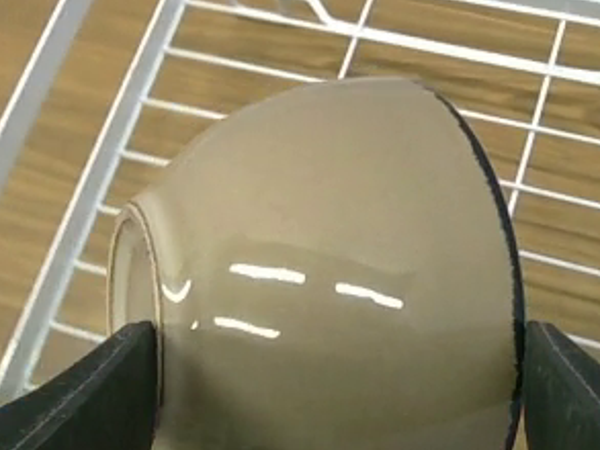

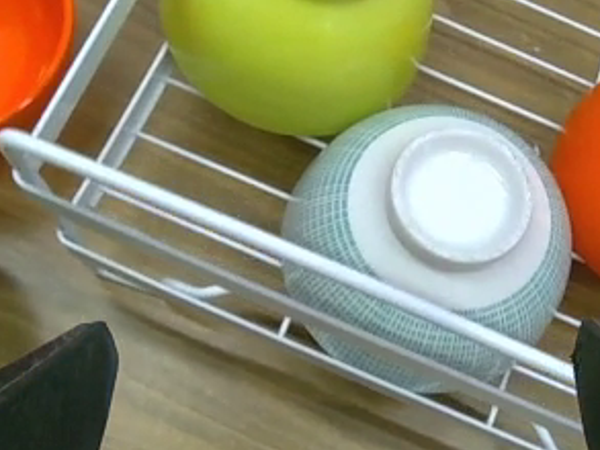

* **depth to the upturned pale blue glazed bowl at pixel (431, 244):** 253 millimetres
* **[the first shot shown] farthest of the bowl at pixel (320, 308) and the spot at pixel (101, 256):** the spot at pixel (101, 256)
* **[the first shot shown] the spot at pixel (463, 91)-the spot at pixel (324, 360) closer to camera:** the spot at pixel (324, 360)
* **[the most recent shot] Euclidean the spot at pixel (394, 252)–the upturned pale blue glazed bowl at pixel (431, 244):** 14 millimetres
